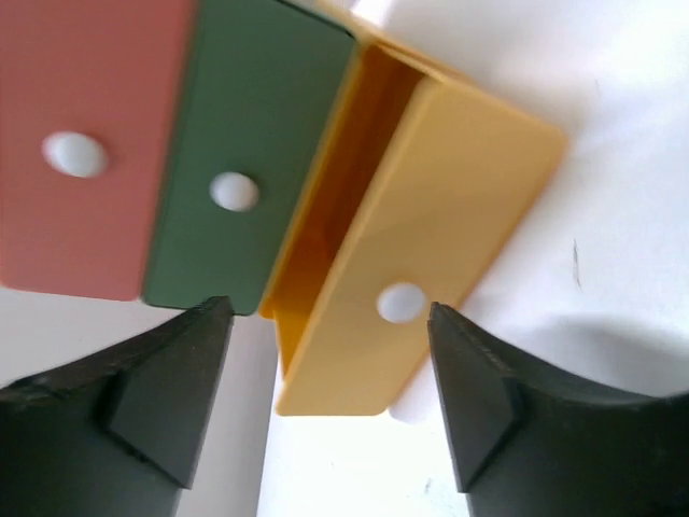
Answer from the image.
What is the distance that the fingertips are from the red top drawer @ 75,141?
approx. 15 centimeters

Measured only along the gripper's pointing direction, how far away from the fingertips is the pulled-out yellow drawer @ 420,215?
approx. 5 centimeters

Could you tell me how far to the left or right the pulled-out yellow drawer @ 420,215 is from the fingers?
4 centimeters right

